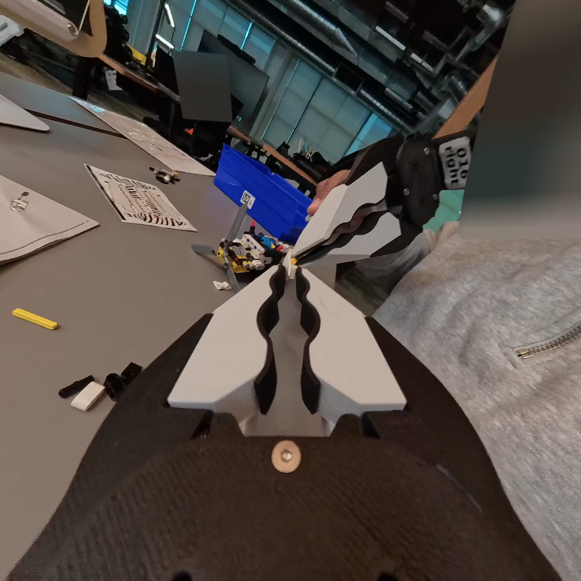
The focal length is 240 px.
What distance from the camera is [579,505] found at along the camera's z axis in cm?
11.8

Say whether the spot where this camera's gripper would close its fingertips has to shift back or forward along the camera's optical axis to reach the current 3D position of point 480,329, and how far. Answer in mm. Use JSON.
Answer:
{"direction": "forward", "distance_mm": 51}

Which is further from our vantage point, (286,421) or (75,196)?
(75,196)

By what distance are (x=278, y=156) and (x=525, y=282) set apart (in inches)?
70.68

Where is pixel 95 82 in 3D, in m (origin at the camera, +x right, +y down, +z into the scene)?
(-3.121, -3.340, 3.907)

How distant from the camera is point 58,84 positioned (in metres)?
2.983

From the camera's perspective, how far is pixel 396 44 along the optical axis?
11.315ft

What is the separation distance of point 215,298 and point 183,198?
0.283 m

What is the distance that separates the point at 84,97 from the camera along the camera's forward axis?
187.8 cm

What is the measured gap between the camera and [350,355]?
7.8 centimetres

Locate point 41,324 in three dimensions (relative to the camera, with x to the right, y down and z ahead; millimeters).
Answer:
(-161, 22, 157)

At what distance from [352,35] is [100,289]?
595.8cm

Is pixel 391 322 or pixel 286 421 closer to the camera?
pixel 286 421

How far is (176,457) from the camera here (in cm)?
5.0

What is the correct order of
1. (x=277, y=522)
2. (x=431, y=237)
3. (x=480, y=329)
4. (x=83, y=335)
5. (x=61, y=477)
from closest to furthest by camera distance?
(x=277, y=522) < (x=61, y=477) < (x=83, y=335) < (x=480, y=329) < (x=431, y=237)

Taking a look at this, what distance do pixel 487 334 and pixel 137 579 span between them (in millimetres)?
243

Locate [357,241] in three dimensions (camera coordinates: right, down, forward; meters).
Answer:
(0.052, -0.038, 0.189)

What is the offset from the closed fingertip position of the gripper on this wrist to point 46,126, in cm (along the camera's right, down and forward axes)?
(-37.2, -23.4, 21.8)

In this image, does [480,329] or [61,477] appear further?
[480,329]

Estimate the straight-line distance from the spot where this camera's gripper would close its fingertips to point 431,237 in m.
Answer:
0.326

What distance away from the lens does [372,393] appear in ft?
0.219

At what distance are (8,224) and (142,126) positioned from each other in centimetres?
69.9

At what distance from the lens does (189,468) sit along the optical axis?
0.048 m

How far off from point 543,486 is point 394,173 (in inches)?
8.55

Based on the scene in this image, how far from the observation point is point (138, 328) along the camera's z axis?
19.7cm

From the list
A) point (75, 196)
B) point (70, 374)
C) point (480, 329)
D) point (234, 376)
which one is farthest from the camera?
point (75, 196)

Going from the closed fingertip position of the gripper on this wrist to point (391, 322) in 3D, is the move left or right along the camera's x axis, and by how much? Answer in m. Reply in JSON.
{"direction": "right", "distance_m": 0.128}
